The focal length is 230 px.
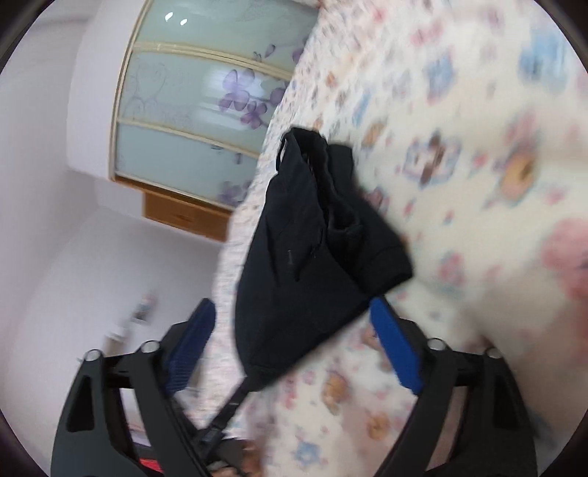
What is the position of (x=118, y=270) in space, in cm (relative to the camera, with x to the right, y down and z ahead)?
(-240.6, 43.9, 239.8)

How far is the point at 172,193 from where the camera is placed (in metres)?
2.37

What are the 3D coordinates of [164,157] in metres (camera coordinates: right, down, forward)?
(-1.415, -0.885, 2.070)

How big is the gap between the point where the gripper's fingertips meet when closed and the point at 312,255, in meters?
0.04

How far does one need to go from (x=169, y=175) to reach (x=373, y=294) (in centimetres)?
266.5

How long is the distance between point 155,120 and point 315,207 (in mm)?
2460

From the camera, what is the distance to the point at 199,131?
1.92m

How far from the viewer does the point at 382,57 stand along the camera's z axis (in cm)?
17.7

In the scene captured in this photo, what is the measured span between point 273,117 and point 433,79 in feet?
3.77

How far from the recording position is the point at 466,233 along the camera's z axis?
0.248ft

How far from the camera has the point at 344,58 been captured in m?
0.27

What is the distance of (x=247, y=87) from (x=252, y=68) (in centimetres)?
18.8

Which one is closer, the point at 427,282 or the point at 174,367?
the point at 174,367

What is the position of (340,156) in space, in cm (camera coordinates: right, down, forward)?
(4.2, -7.4, 19.2)

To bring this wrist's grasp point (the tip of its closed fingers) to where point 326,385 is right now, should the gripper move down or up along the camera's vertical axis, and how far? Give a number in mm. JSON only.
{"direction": "down", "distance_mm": 79}

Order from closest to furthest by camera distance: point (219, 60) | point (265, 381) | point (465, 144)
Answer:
point (465, 144)
point (265, 381)
point (219, 60)

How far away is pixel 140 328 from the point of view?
2.08 meters

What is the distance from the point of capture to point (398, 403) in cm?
8.1

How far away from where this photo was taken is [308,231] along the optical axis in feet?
0.54

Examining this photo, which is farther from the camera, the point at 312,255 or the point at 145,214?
the point at 145,214

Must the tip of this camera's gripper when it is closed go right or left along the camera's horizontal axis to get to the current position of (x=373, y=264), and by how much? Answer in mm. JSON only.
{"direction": "right", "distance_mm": 44}

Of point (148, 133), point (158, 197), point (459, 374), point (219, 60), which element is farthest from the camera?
point (158, 197)

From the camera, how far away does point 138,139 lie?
1.87 m

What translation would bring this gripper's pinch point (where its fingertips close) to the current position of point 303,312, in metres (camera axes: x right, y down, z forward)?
(0.006, 0.019, 0.034)

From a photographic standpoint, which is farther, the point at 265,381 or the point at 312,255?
the point at 265,381

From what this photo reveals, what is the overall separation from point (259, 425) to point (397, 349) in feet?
0.93

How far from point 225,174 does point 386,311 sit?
242.8 centimetres
